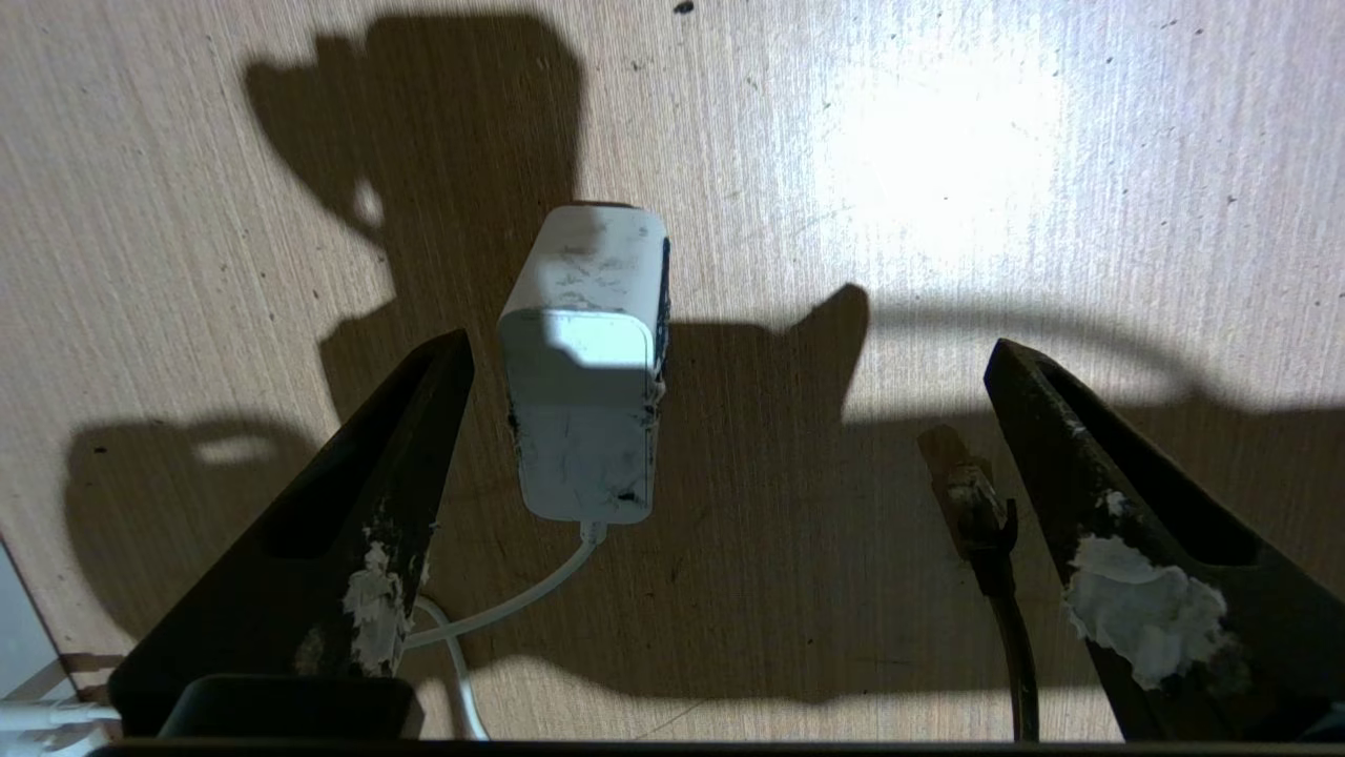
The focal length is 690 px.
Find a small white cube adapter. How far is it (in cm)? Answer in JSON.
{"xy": [584, 380], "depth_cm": 12.4}
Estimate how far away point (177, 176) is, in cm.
16.7
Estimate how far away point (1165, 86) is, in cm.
15.5
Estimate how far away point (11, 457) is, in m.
0.199
